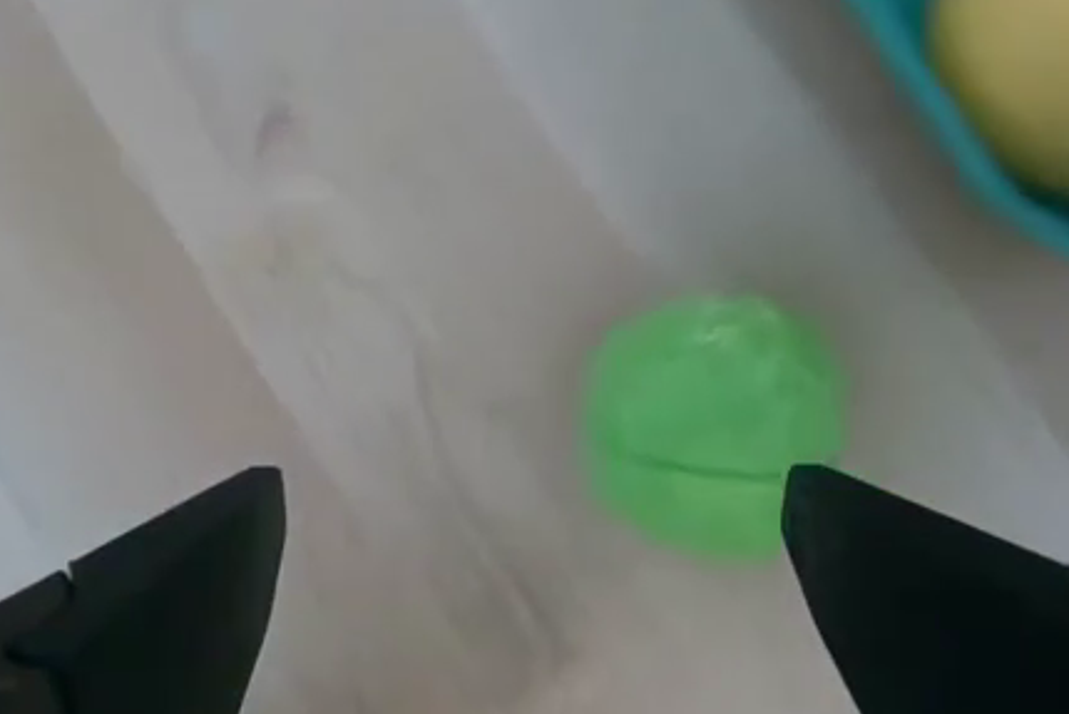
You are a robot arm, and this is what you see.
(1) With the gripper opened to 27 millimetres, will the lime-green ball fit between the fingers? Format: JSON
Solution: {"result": false}
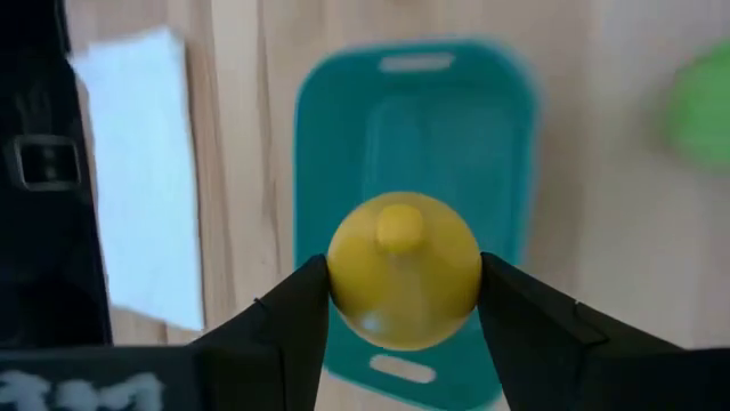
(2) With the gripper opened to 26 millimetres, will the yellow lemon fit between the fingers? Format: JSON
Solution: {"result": false}
